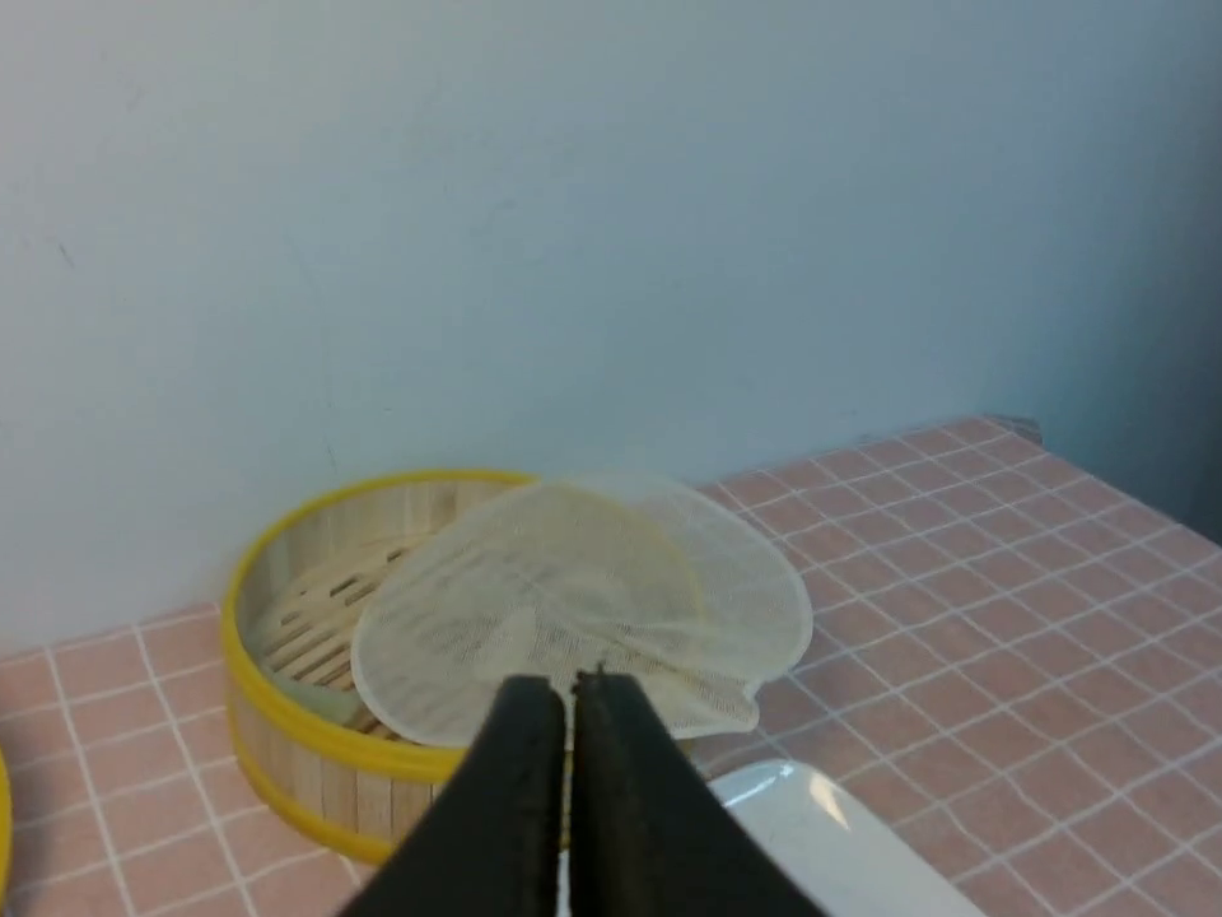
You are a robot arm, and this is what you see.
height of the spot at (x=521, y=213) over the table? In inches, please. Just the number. 9.1
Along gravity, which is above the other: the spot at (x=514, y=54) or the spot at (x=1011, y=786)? spot at (x=514, y=54)
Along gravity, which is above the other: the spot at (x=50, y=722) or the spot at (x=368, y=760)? spot at (x=368, y=760)
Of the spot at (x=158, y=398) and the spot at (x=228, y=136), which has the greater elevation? spot at (x=228, y=136)
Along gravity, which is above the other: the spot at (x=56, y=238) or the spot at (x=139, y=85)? spot at (x=139, y=85)
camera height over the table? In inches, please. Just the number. 17.3
